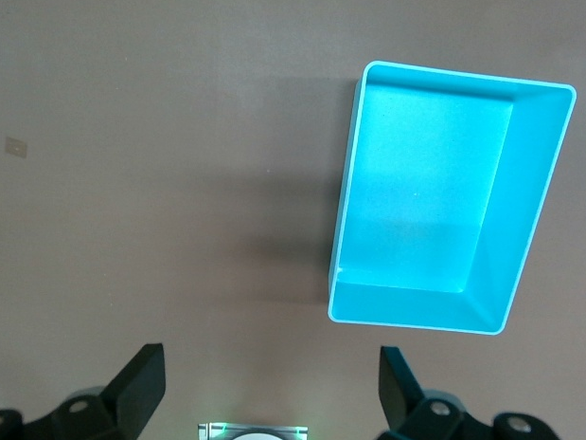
### What distance separates the spot at pixel (x=226, y=292) from the turquoise bin near (x=439, y=197), in centimetres?
approx. 35.5 cm

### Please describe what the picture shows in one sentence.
The picture shows an empty, open turquoise plastic bin on a plain greyish-brown surface, with two black gripper fingers and part of a pale object with greenish edges visible along the bottom.

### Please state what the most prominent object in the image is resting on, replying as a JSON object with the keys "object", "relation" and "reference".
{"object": "turquoise bin", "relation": "on", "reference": "plain greyish-brown surface"}

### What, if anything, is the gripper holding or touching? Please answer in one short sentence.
The gripper does not appear to be holding or touching anything.

### Is the turquoise bin near (x=439, y=197) nearer the camera than the spot at pixel (x=251, y=400) is? Answer yes or no.
yes

### What's the range from the camera to the spot at pixel (x=44, y=64), in centimetres?
approx. 48.5 cm

